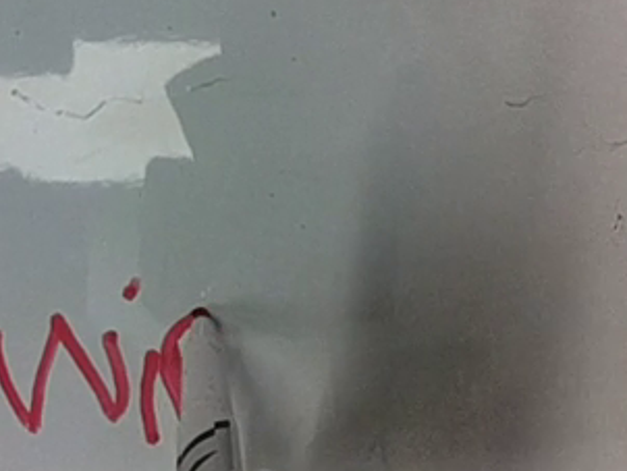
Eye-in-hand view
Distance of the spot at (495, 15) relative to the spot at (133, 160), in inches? Close to 2.9 inches.
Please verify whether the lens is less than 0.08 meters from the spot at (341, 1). No.
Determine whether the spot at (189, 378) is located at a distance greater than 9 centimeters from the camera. Yes.
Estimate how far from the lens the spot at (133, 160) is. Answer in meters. It's 0.134 meters away.
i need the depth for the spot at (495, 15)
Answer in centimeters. Looks like 12.9 centimeters.
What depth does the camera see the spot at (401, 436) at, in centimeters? I'd estimate 15.6 centimeters.
